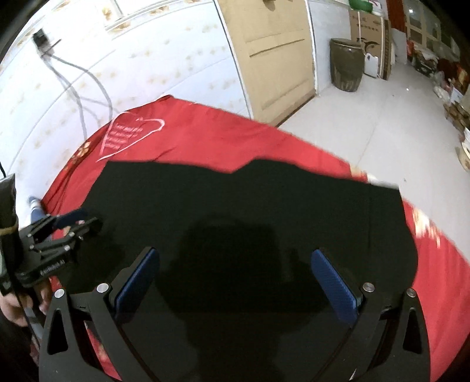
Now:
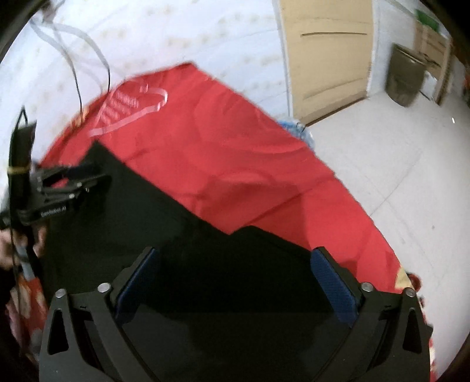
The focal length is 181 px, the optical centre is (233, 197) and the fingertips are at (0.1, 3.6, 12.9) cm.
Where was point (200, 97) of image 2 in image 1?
[192, 116]
